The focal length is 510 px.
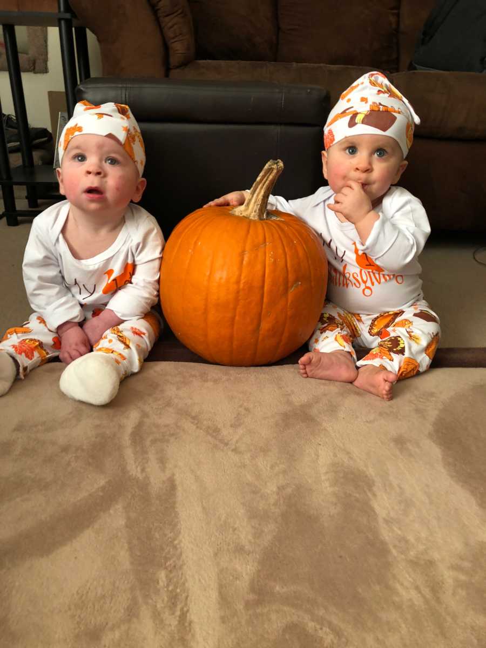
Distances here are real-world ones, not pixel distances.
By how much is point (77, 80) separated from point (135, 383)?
1859 millimetres

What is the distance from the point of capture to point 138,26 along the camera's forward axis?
203 cm

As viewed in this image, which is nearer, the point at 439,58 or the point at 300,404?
the point at 300,404

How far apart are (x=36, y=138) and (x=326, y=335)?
2.46 meters

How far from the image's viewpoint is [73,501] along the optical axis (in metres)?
0.81

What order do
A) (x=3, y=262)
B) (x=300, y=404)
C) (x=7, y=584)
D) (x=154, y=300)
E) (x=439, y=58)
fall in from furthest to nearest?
(x=439, y=58) → (x=3, y=262) → (x=154, y=300) → (x=300, y=404) → (x=7, y=584)

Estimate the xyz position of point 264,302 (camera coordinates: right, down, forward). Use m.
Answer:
(0.05, -0.05, 1.10)

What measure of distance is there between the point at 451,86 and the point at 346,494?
5.74 ft

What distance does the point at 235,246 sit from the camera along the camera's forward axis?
108cm

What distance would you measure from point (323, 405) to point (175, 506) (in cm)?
39

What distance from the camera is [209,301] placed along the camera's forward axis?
3.62ft

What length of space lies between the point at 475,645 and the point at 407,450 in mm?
361

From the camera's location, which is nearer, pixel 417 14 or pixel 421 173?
pixel 421 173

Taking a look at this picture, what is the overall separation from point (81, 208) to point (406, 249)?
29.7 inches

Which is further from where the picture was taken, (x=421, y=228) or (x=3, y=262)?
(x=3, y=262)

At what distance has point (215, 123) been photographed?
1390 millimetres

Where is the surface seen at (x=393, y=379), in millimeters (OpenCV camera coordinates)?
(321, 118, 1092)

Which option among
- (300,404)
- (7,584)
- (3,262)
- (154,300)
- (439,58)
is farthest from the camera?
(439,58)

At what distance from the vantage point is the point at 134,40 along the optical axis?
2.05 meters

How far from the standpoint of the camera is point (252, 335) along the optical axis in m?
1.13

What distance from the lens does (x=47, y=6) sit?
251cm

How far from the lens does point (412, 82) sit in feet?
6.47

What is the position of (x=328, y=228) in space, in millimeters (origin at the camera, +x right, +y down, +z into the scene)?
(220, -247, 1330)
